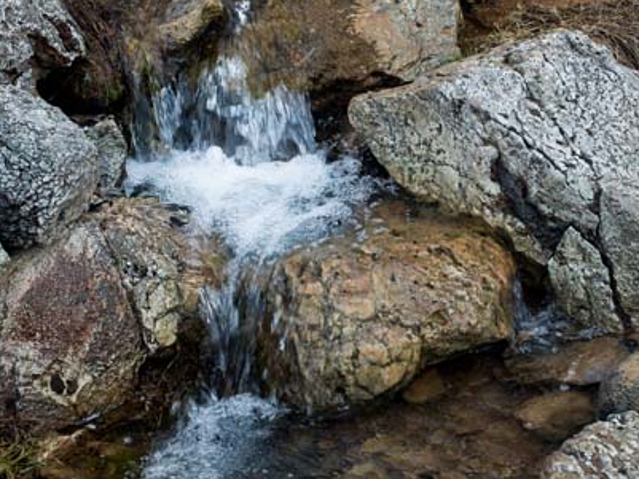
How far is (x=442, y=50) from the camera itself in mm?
6743

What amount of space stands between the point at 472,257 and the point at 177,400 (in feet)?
5.74

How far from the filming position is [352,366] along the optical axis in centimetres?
524

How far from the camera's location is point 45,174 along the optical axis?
525 centimetres

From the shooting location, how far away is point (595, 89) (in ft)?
19.4

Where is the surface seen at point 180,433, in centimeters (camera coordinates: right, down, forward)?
(-72, 100, 535)

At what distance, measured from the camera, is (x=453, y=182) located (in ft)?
19.4

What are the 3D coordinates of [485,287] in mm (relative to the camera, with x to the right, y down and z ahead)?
(875, 252, 5538)

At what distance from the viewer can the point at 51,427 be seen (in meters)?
5.17

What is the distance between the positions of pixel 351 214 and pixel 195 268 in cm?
100

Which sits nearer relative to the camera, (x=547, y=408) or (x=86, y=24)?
(x=547, y=408)

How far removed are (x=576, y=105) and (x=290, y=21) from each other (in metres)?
2.05

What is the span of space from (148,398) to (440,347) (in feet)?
5.06

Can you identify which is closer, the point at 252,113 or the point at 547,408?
the point at 547,408

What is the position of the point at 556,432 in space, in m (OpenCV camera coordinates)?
(1.16, 0.95, 5.18)

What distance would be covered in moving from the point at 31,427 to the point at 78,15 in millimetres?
2869

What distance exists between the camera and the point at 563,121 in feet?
18.9

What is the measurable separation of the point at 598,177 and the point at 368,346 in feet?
5.17

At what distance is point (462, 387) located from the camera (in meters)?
5.48

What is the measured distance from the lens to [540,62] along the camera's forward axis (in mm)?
5905
